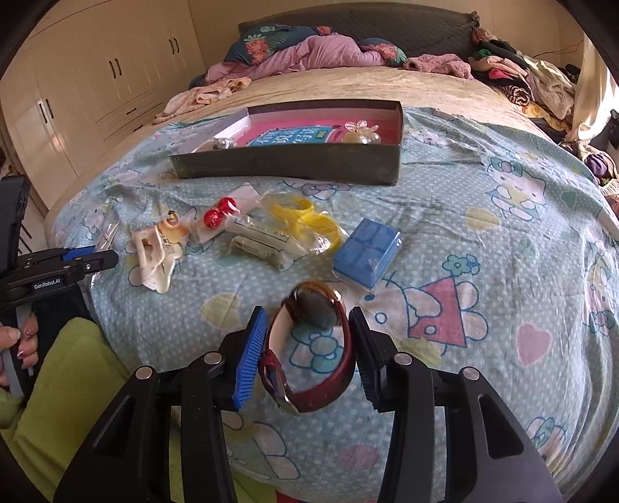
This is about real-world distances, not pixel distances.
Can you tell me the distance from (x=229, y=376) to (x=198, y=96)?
1230mm

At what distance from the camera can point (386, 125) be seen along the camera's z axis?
318 millimetres

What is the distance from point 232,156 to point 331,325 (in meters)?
0.209

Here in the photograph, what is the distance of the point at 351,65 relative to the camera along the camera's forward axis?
1.088 meters

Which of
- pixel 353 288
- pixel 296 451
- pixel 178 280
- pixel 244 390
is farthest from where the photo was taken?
pixel 178 280

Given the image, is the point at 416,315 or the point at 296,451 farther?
the point at 416,315

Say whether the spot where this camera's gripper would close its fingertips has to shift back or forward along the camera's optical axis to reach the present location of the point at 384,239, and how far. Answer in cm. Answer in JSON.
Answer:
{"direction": "forward", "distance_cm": 2.0}

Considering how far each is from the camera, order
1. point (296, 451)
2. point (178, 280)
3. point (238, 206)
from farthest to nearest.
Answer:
point (238, 206) → point (178, 280) → point (296, 451)

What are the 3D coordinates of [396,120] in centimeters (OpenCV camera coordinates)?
(14.6, -21.9, 32.7)

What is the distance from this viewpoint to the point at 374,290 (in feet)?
0.498

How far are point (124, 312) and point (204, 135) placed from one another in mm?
298

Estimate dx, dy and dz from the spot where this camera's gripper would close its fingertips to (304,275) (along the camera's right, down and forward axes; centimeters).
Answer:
(-0.3, -2.1, 3.9)

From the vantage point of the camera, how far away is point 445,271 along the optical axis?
0.475ft

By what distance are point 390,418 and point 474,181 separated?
0.753ft

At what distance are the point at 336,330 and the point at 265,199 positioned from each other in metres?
0.121

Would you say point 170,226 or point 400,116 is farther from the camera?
point 400,116

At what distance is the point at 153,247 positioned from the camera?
18.8 centimetres

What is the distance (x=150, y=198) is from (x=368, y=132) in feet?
0.974

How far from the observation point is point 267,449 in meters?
0.104

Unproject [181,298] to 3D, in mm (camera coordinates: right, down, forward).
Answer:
(-102, 36, 170)

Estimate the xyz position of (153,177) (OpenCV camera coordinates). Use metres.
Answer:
(-0.269, -0.135, 0.337)

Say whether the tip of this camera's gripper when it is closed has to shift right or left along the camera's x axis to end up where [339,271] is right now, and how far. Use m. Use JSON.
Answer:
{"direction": "right", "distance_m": 0.020}

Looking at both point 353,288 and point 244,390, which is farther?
point 353,288

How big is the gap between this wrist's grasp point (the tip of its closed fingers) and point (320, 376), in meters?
0.034

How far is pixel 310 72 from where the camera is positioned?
3.408 ft

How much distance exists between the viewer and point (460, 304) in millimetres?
127

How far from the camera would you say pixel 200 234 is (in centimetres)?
20.7
